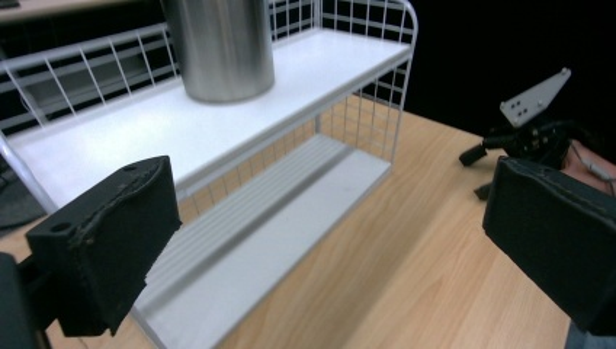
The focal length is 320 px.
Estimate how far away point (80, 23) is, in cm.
161.9
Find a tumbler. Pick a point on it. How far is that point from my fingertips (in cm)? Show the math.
Where the fingertips would meet: at (336, 192), depth: about 11.2 cm
Tumbler: at (218, 45), depth: about 24.5 cm
Ahead = object depth - fingertip depth = 24.5 - 11.2 = 13.3 cm
Right of the fingertips: about -7.9 cm
Down from the fingertips: about -10.7 cm
Straight-line distance = sqrt(ahead^2 + right^2 + down^2) = sqrt(13.3^2 + (-7.9)^2 + (-10.7)^2) = 18.8 cm
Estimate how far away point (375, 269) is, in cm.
38.1
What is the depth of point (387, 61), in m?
0.350
